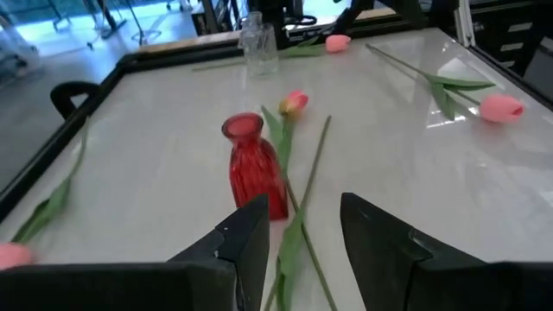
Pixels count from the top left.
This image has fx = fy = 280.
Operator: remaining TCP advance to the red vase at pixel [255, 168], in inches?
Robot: I'd say 5.8 in.
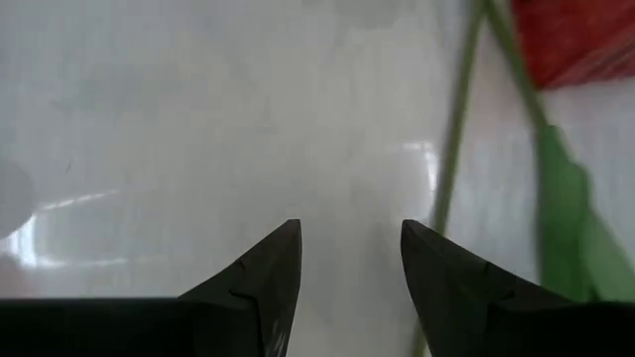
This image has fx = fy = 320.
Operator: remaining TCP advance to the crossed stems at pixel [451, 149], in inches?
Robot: I'd say 1.5 in.
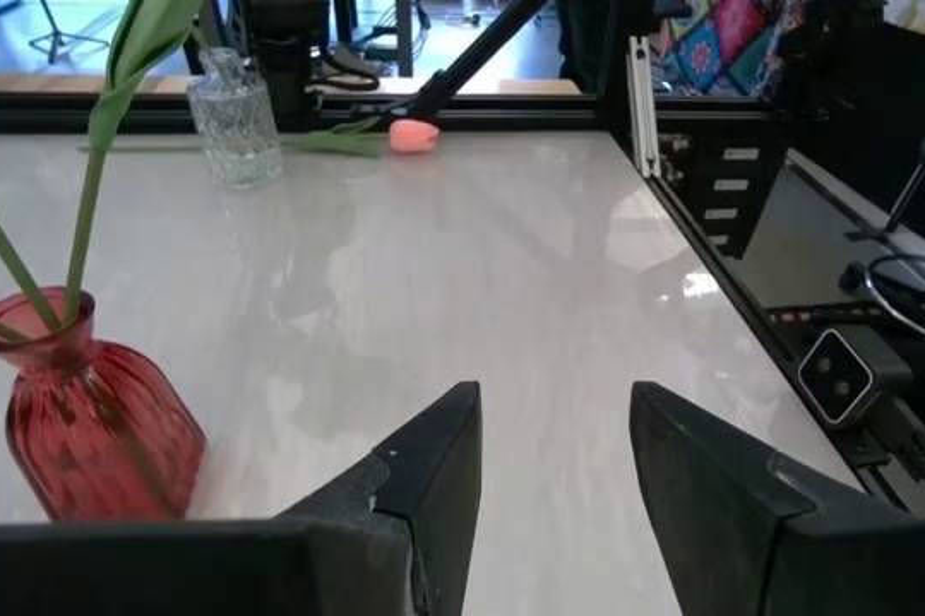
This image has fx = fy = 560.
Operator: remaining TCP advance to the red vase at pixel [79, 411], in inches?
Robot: I'd say 3.7 in.
